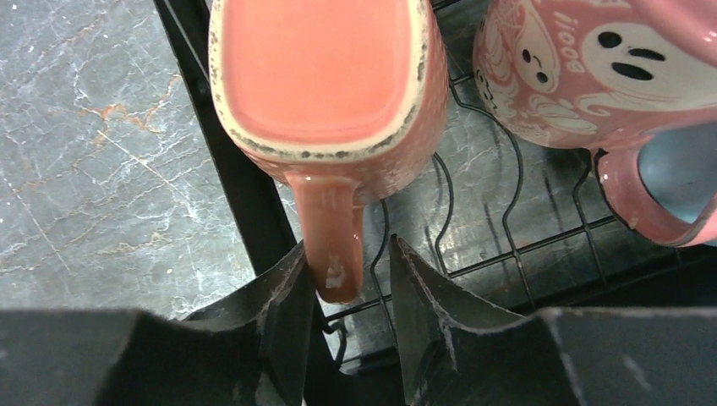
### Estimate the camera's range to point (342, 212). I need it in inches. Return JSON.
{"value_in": 4.0}

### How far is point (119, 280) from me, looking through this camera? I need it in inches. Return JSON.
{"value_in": 9.0}

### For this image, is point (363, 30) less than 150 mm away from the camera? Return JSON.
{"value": true}

